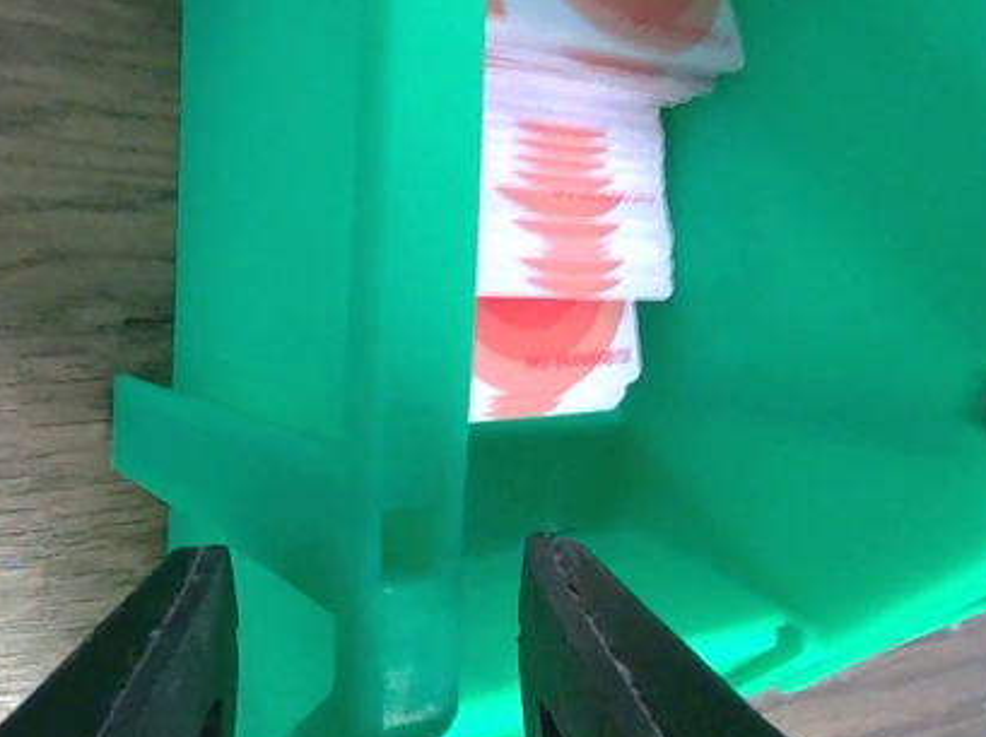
In the pointing direction, the distance still to close between the jaws and the green bin at (801, 490) is 5.8 centimeters.
Relative to the gripper, the green bin at (801, 490) is on the right.
